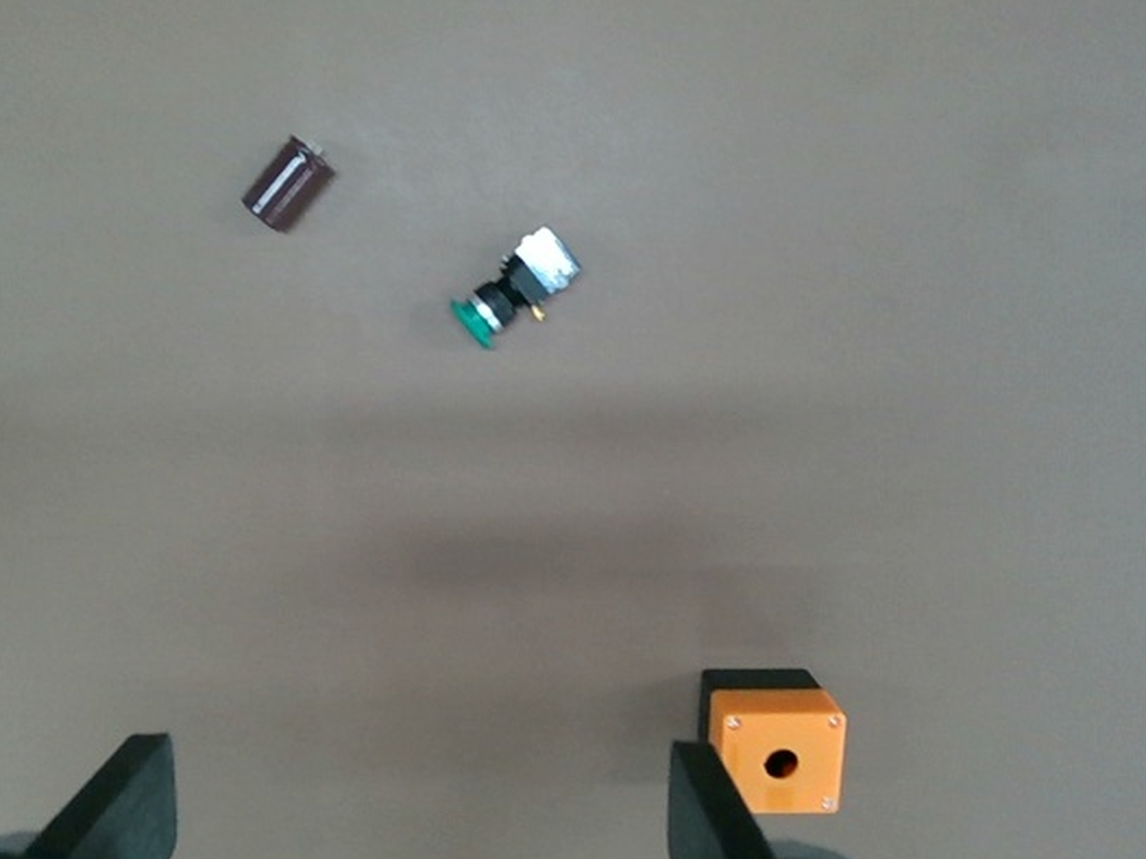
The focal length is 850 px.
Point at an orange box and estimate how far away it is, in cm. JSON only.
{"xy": [776, 740], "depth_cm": 53.6}
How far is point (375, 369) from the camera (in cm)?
55.1
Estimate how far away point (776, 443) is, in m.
0.556
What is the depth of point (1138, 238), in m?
0.525
